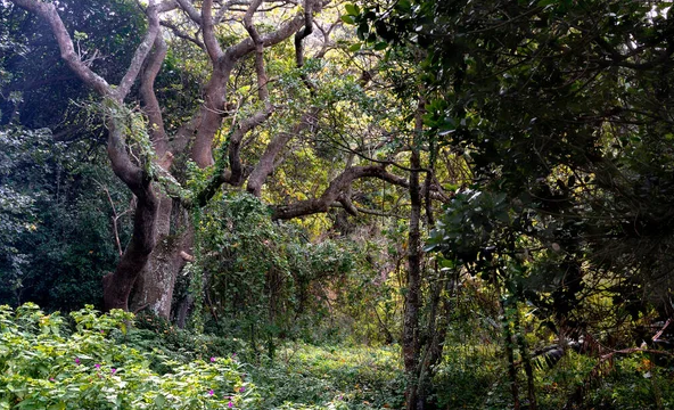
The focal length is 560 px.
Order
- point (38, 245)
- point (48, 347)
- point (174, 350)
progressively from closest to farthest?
point (48, 347) → point (174, 350) → point (38, 245)

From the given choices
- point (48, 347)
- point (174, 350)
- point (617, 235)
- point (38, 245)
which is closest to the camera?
point (617, 235)

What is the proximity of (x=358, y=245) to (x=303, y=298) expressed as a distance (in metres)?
1.05

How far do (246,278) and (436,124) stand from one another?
4.83 m

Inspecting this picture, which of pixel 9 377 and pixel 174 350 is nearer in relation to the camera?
pixel 9 377

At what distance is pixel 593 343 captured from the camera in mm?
4398

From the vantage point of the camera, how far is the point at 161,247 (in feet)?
28.0

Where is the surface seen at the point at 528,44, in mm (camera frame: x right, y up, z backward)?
(930, 776, -2722)

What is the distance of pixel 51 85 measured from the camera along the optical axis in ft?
32.5

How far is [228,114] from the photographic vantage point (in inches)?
318

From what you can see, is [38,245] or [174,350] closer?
[174,350]

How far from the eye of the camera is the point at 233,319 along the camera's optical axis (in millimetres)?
7324

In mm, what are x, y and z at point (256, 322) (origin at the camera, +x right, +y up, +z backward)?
(-1030, -1512, -7188)

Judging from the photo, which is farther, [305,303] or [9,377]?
[305,303]

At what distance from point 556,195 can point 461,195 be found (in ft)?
1.89

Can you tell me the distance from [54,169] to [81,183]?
53 cm

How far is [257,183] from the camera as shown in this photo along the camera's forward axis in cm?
833

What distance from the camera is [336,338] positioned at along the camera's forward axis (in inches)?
340

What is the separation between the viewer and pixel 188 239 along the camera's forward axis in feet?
29.0

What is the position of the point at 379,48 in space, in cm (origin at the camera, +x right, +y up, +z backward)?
(20, 73, -261)

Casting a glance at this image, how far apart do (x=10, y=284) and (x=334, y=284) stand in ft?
15.8

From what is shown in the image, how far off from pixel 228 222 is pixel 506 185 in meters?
4.89

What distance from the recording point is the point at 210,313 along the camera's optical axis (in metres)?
7.83
